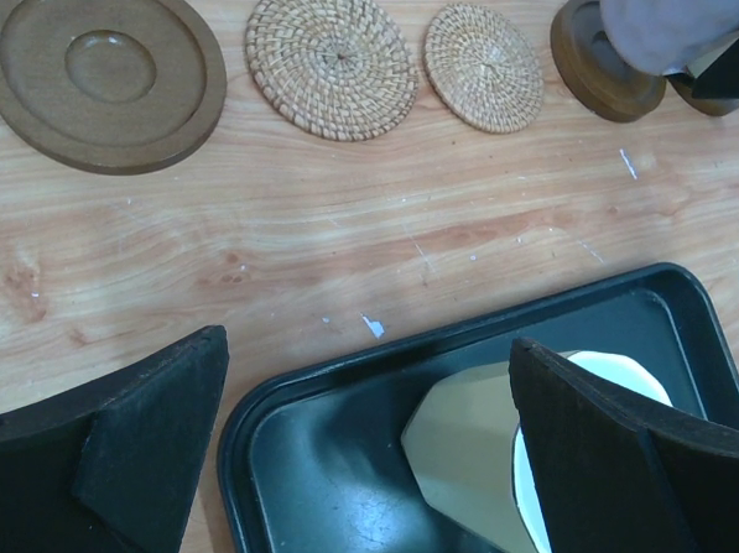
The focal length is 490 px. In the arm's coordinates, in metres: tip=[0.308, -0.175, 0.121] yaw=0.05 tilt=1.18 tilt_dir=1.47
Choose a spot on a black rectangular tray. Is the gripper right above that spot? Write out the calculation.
Black rectangular tray: at (324, 501)
Spot straight below the gripper: (305, 369)
Gap right in the image ≈ 0.020 m
Gap up in the image ≈ -0.061 m
Image right, in the arm's axes = (cos(yaw), sin(yaw)) = (cos(0.05), sin(0.05)) = (0.999, 0.050)
Image up, in the arm's axes = (-sin(yaw), cos(yaw)) = (-0.050, 0.999)
Move = gap right × image right + gap up × image up = 0.020 × (0.999, 0.050) + (-0.061) × (-0.050, 0.999) = (0.023, -0.060) m
Goal = tip + move = (0.308, -0.175) + (0.023, -0.060) = (0.331, -0.235) m
Distance to move = √(0.023² + (-0.060)²) = 0.064 m
Lined up (within 0.02 m)? 0.064 ≥ 0.02, so no
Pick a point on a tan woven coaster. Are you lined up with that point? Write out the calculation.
Tan woven coaster: at (329, 60)
Spot straight below the gripper: (305, 369)
Gap right in the image ≈ 0.004 m
Gap up in the image ≈ 0.184 m
Image right, in the arm's axes = (cos(yaw), sin(yaw)) = (cos(0.05), sin(0.05)) = (0.999, 0.050)
Image up, in the arm's axes = (-sin(yaw), cos(yaw)) = (-0.050, 0.999)
Move = gap right × image right + gap up × image up = 0.004 × (0.999, 0.050) + 0.184 × (-0.050, 0.999) = (-0.005, 0.184) m
Goal = tip + move = (0.308, -0.175) + (-0.005, 0.184) = (0.303, 0.009) m
Distance to move = √((-0.005)² + 0.184²) = 0.184 m
Lined up (within 0.02 m)? 0.184 ≥ 0.02, so no
